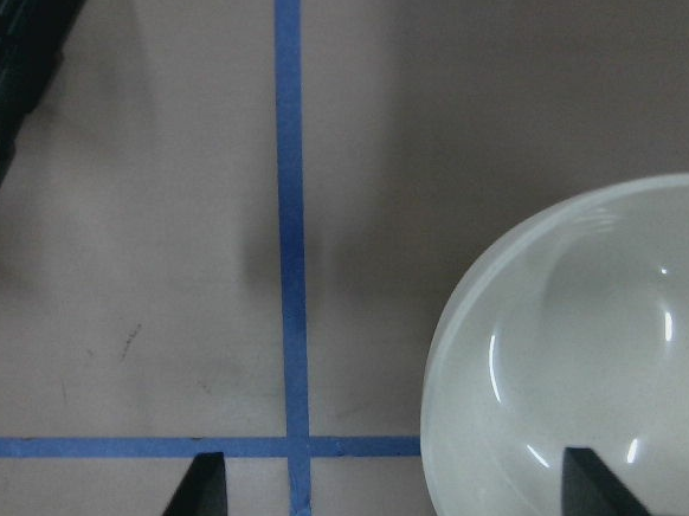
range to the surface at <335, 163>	22 centimetres
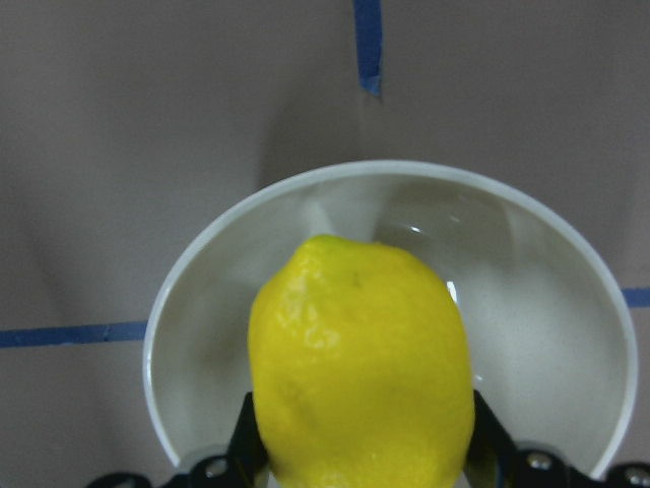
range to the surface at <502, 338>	20 centimetres
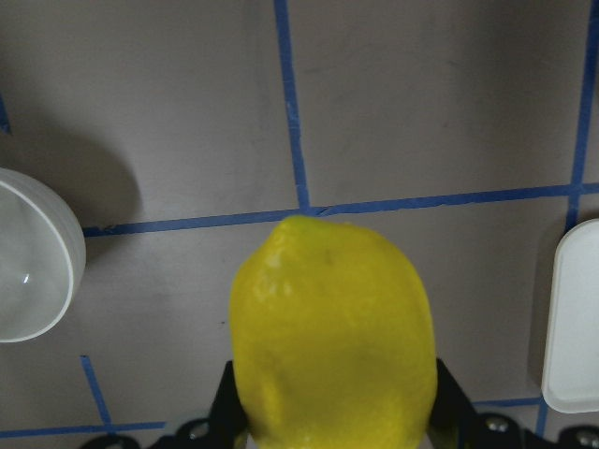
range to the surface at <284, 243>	12 centimetres
